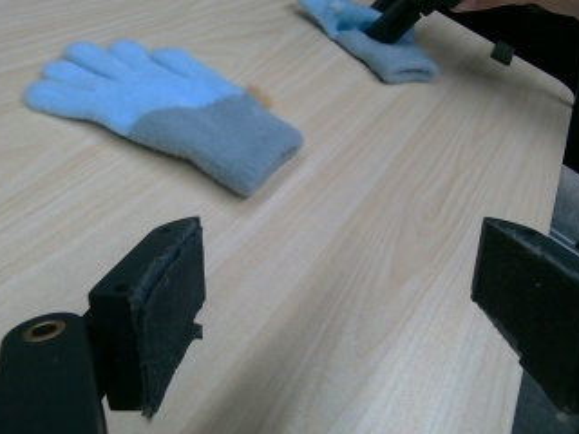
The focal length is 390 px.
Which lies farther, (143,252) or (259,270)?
(259,270)

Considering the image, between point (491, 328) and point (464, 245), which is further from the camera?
point (464, 245)

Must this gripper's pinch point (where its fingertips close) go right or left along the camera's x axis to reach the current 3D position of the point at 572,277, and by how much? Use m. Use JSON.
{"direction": "right", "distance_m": 0.036}

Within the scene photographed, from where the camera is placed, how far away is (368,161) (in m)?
0.236

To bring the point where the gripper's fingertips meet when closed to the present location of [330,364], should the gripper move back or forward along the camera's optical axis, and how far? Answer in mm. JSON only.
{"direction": "forward", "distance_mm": 40}

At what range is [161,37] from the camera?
0.260 metres

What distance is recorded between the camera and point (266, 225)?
7.41 inches

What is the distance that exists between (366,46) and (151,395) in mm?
298

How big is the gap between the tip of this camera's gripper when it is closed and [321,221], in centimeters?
8.5

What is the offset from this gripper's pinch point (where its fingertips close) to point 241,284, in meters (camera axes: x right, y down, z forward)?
(-0.034, 0.021, 0.053)

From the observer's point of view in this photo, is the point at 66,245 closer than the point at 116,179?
Yes

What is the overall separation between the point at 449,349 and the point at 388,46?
0.778 feet

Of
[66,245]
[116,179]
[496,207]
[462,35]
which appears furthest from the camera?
[462,35]

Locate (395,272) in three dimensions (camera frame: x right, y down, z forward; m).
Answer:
(0.052, 0.027, 0.190)

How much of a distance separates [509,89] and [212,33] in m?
0.266

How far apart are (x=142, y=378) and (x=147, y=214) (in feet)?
0.382

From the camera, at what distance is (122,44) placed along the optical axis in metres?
0.231

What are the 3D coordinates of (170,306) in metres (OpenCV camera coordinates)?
(-0.023, 0.018, 0.079)

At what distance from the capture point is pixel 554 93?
1.220 ft

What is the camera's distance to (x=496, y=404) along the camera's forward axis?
0.523 feet

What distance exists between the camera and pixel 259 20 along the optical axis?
0.307 metres

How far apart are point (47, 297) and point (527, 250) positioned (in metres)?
0.152

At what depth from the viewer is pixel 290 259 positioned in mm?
179

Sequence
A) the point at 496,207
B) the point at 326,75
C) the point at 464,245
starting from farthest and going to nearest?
the point at 326,75
the point at 496,207
the point at 464,245

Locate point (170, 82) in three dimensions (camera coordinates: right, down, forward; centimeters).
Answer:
(-6.4, -7.3, 21.6)

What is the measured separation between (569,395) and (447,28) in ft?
1.379

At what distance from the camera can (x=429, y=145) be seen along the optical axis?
26.3cm
